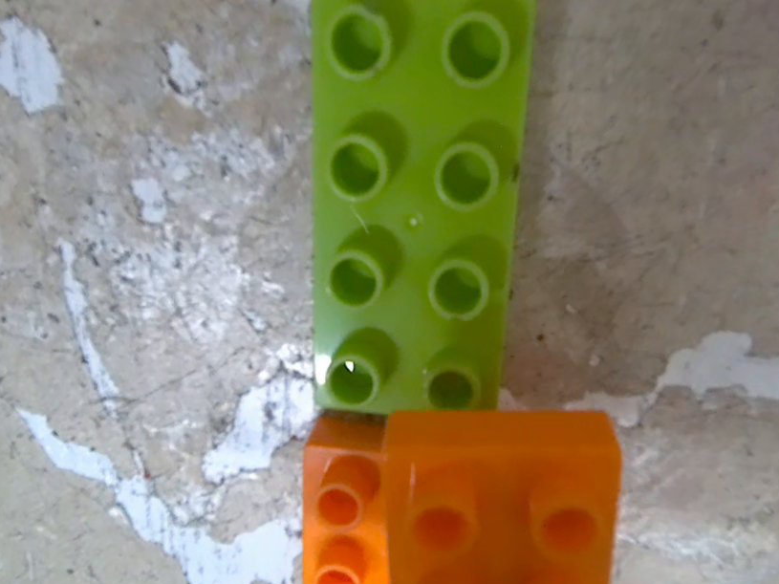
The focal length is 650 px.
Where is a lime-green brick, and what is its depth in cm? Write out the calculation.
Position in the image: (419, 49)
Opposite edges: (313, 193), (516, 205)
Apparent size = sqrt((516 - 313)^2 + (205 - 193)^2) = 203 px
Actual size ≈ 3.1 cm
Distance = focal length * actual size / apparent size = 650 * 3.1 / 203 = 9.9 cm
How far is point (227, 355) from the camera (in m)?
0.121
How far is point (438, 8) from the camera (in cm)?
8.9
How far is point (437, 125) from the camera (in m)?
0.094
